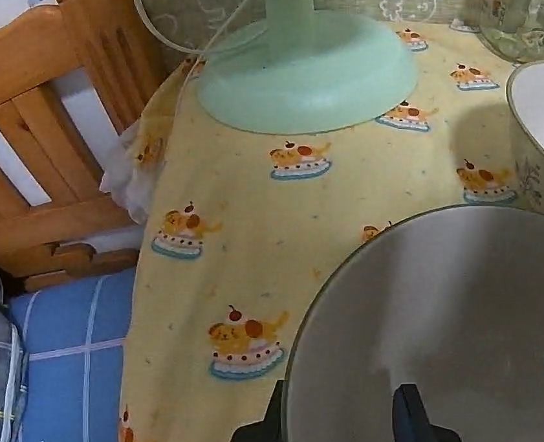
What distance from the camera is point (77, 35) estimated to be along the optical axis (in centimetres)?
32.5

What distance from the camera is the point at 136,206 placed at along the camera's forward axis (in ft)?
1.27

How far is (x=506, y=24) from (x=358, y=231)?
0.24 metres

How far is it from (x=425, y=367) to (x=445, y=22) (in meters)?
0.37

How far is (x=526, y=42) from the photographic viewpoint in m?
0.27

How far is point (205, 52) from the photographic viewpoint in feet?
0.98

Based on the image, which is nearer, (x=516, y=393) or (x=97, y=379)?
(x=516, y=393)

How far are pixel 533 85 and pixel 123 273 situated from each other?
57.0 cm

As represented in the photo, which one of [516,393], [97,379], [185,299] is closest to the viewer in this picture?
[516,393]

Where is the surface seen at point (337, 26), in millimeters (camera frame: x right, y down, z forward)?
(47, -164, 302)

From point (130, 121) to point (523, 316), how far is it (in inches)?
16.14

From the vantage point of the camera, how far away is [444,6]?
0.34 meters

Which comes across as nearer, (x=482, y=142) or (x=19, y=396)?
(x=482, y=142)

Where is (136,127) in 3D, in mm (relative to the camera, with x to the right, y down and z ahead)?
(-141, -98, 388)

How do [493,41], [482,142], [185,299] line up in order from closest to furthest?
[185,299] < [482,142] < [493,41]

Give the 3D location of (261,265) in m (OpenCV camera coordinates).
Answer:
(-0.005, 0.022, 0.194)

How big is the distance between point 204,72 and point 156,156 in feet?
0.35

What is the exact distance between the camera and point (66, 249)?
0.62 metres

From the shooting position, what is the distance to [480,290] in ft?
0.39

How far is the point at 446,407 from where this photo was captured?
4.83 inches

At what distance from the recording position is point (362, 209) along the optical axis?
20.5cm

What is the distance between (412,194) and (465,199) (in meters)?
0.03
